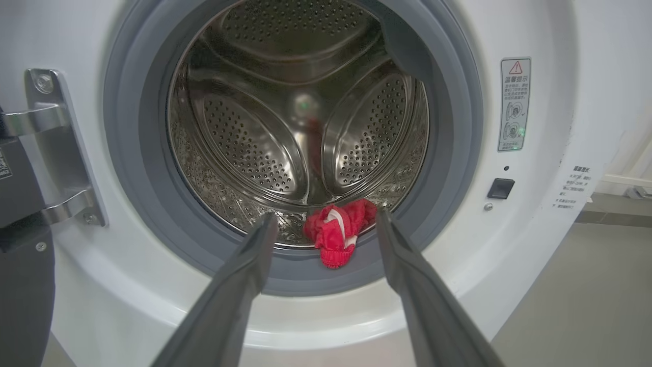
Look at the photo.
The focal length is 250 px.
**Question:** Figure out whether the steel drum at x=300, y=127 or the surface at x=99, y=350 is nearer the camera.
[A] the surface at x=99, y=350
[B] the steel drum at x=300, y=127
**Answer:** A

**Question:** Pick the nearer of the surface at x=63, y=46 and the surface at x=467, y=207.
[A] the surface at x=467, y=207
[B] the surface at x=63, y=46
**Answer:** B

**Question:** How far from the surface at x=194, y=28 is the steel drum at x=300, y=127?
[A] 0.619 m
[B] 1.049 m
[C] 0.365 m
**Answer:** C

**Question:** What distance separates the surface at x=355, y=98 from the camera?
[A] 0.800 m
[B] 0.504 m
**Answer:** B

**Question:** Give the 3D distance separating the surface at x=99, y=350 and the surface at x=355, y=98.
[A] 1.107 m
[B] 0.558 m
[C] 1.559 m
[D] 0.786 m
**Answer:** B

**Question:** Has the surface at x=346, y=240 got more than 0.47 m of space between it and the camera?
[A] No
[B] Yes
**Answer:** A

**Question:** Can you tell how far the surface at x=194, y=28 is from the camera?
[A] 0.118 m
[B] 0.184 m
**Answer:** B

